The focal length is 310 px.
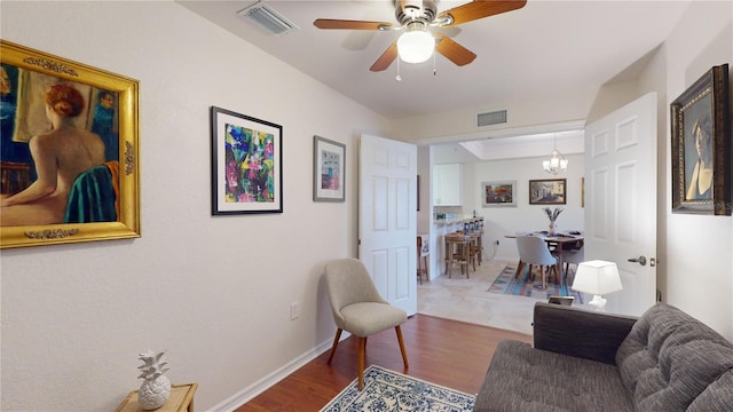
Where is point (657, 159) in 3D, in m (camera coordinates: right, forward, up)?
(2.06, 2.20, 0.33)

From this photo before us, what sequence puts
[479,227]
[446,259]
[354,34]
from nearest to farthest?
1. [354,34]
2. [446,259]
3. [479,227]

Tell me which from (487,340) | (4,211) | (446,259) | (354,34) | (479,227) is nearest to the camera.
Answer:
(4,211)

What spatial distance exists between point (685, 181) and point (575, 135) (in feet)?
16.5

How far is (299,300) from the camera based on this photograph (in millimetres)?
2537

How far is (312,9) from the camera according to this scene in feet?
5.69

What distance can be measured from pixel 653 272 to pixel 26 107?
3.44 m

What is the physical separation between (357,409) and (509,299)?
299 cm

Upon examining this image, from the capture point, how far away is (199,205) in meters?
1.82

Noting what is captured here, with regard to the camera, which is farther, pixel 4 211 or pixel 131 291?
pixel 131 291

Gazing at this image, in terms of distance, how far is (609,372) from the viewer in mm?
1599

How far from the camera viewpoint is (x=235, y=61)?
2.03 meters

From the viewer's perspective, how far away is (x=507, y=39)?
6.72 feet

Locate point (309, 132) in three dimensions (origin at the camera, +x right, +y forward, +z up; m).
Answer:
(-0.48, 2.66, 0.63)

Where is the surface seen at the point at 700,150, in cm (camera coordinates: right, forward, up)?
(160, 149, 27)

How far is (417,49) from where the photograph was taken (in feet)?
4.64

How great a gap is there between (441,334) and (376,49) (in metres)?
2.64

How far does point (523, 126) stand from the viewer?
3.18 m

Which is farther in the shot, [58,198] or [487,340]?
[487,340]

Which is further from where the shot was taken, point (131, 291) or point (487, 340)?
point (487, 340)

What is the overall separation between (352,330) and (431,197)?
3507mm

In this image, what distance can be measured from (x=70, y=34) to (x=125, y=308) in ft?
4.03

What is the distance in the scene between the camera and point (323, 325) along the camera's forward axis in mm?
2816
